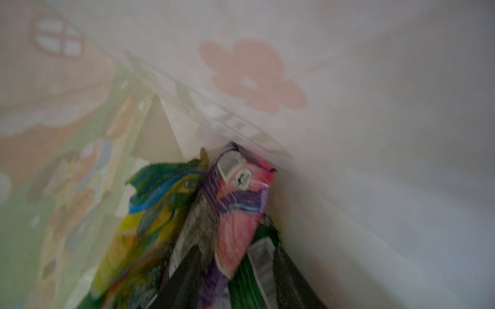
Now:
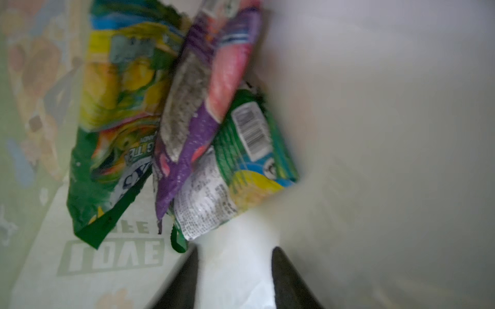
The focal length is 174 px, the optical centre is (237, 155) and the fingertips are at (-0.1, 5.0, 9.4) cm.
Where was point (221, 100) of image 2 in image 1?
[232, 259]
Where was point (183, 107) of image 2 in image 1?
[194, 253]
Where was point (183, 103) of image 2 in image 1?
[195, 250]
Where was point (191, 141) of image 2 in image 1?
[200, 299]
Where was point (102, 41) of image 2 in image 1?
[134, 220]
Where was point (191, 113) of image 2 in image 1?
[202, 265]
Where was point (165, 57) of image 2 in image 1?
[183, 197]
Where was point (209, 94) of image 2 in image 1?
[219, 250]
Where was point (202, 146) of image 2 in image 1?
[212, 303]
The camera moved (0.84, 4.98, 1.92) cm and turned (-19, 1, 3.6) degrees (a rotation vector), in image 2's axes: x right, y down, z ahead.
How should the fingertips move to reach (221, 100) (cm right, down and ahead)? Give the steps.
In image 1: (232, 259)
Lens distortion: small, but non-square pixels can throw off triangulation
Depth by eye: about 9.7 cm
Right of the camera: about -0.9 cm
Down from the camera: about -2.9 cm
Offset = (right, down, depth) - fingertips = (-0.9, -2.9, 9.7) - (-0.1, 5.0, 9.4) = (-0.8, -7.9, 0.3) cm
Between the fingers? no
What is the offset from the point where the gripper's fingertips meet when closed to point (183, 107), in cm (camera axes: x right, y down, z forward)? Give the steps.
In image 1: (194, 253)
Lens distortion: small, but non-square pixels can throw off triangulation
Depth by eye: about 11.4 cm
Right of the camera = (x - centre x) * depth / focal length = (183 - 237) * 11.4 / 174 = -3.5 cm
Down from the camera = (y - centre y) * depth / focal length = (107 - 155) * 11.4 / 174 = -3.1 cm
Offset = (right, down, depth) - fingertips = (-3.5, -3.1, 11.4) - (-0.1, 5.0, 9.4) = (-3.4, -8.1, 2.0) cm
Between the fingers? no
